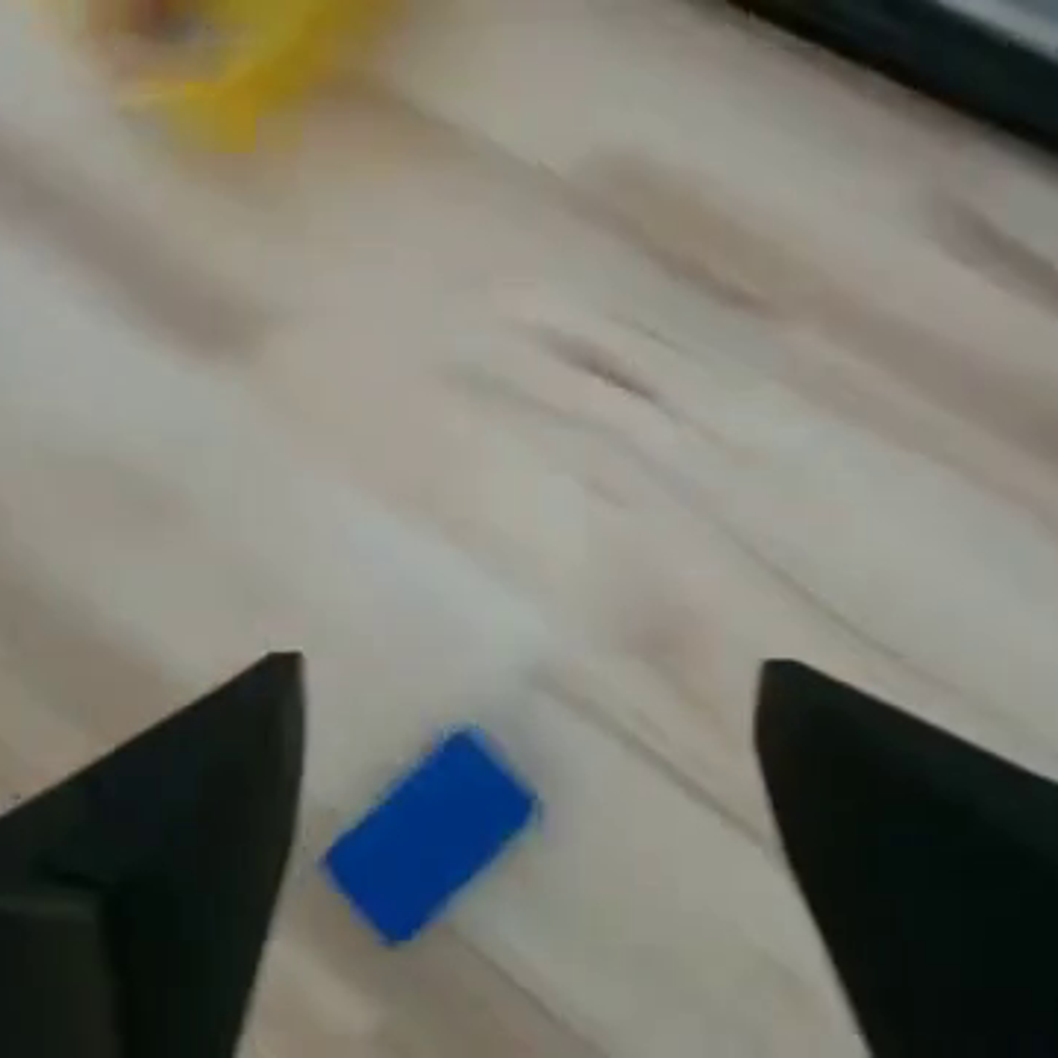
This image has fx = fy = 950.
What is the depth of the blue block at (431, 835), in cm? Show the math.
True size ≈ 6.1 cm
Edges: (357, 906), (504, 767)
Size in pixels = √((504 − 357)² + (906 − 767)²) = 202 px
Distance from the camera = focal length × true size / size in pixels = 950 × 6.1 / 202 = 28.7 cm
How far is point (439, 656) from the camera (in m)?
0.316
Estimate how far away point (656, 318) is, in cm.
33.5
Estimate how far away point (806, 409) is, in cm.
31.9
